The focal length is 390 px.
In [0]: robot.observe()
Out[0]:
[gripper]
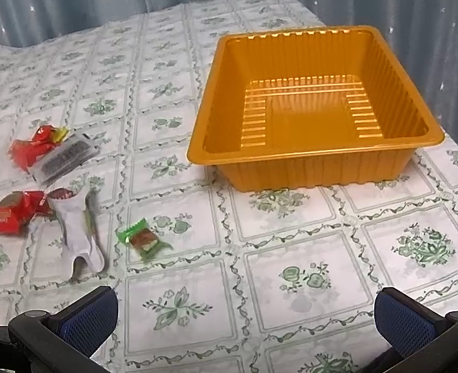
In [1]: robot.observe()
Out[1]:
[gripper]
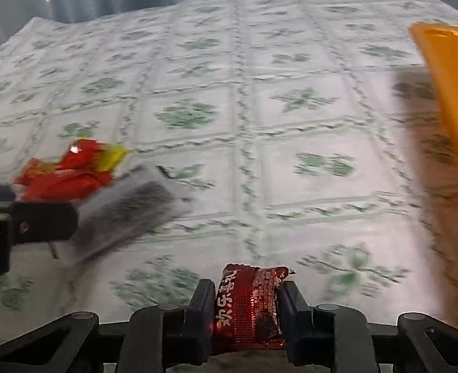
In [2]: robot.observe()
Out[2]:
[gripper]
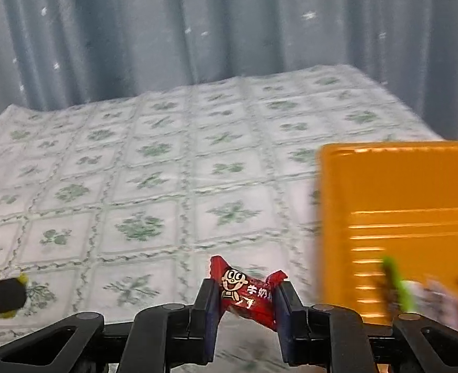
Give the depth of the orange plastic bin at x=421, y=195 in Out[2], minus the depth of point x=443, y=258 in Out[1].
17.6 cm
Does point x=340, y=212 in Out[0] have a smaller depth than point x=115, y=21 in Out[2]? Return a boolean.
true
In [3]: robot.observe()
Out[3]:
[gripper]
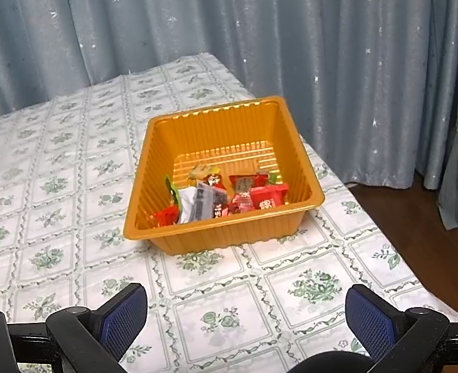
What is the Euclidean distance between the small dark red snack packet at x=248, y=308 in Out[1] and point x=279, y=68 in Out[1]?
about 29.0 cm
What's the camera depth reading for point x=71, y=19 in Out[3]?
about 90.2 cm
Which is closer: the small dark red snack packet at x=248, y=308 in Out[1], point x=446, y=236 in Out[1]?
the small dark red snack packet at x=248, y=308 in Out[1]
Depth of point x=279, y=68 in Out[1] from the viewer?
about 37.0 cm
